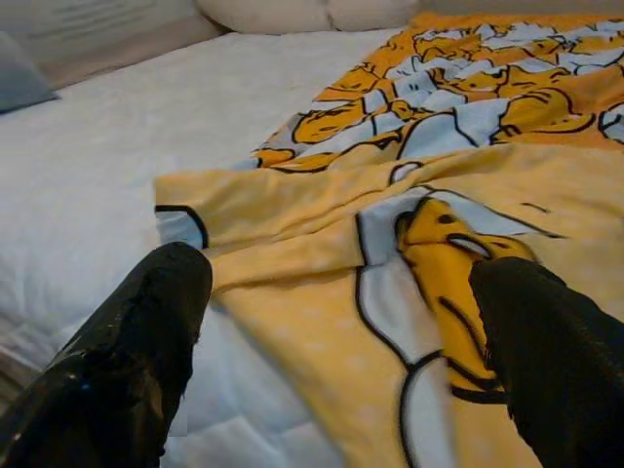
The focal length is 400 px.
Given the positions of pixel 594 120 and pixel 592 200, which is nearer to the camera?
pixel 592 200

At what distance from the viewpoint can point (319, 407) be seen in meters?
0.238

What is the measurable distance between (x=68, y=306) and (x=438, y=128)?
1.458ft

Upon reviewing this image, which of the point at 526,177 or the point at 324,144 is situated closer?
the point at 526,177

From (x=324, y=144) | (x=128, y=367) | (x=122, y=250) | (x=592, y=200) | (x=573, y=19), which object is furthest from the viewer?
(x=573, y=19)

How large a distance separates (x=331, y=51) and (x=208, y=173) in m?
0.760

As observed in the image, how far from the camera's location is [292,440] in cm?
26.1

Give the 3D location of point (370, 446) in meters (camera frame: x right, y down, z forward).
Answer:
(0.032, 0.117, 0.216)

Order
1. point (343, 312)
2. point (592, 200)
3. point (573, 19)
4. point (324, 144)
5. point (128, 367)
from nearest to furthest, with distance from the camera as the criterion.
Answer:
point (128, 367)
point (343, 312)
point (592, 200)
point (324, 144)
point (573, 19)

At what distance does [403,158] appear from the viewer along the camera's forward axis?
442 millimetres

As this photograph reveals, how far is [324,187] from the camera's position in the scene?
1.279ft

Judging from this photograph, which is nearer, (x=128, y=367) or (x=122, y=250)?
(x=128, y=367)

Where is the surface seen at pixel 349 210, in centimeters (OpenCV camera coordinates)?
(3.4, -1.9, 35.6)

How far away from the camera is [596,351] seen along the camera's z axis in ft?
0.202

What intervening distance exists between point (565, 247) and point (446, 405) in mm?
148

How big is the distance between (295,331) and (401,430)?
0.289ft

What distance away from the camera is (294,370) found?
10.00 inches

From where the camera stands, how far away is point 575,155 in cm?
37.8

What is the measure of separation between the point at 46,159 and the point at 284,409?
22.72 inches

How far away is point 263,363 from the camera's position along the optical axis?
0.929ft

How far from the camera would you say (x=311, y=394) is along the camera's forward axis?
24.3cm

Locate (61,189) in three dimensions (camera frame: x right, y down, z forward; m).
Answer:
(-0.337, -0.057, 0.531)

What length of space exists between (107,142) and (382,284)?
0.562 m
